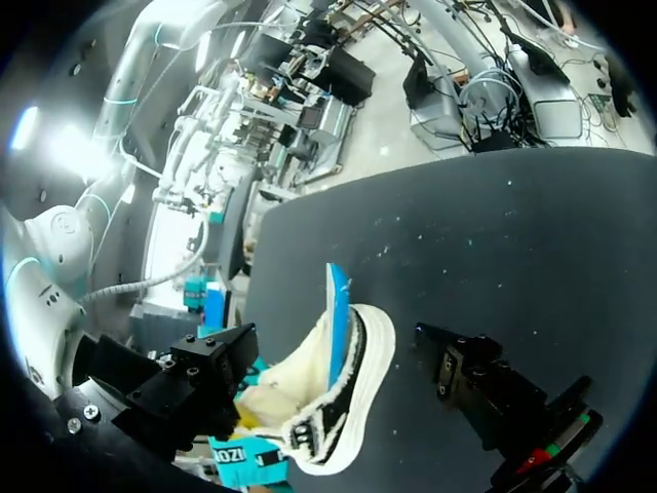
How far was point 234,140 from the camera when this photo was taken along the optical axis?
3.16 metres

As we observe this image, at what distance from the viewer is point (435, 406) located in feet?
0.47

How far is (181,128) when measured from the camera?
3.036 feet

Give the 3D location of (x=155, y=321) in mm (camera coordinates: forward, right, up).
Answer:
(1223, -1432, -551)

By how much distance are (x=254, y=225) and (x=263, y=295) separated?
102.14 inches

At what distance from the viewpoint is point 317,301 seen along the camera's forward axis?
12.75 inches

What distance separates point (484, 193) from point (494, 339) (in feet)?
0.40

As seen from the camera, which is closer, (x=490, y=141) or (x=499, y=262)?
(x=499, y=262)

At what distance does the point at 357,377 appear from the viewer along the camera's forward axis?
174 mm

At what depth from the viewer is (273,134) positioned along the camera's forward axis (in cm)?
332.7

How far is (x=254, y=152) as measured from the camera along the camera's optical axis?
337.9 cm

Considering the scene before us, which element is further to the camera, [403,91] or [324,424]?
[403,91]

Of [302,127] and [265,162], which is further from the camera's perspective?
[265,162]

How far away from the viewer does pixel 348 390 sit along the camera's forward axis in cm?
16.7

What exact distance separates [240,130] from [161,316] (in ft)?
10.49

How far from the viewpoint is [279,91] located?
177.1 cm

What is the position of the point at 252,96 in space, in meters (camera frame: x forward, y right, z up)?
(1.517, -0.770, 1.454)

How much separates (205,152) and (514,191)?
2296 mm

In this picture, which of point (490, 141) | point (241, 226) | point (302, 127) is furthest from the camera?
point (302, 127)

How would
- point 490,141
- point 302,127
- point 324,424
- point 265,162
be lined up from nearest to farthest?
point 324,424 < point 490,141 < point 302,127 < point 265,162

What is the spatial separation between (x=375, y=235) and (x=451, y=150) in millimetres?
892

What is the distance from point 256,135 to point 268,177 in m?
1.07

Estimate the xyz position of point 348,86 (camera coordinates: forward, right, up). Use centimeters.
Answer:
(158.4, 12.4, 154.3)
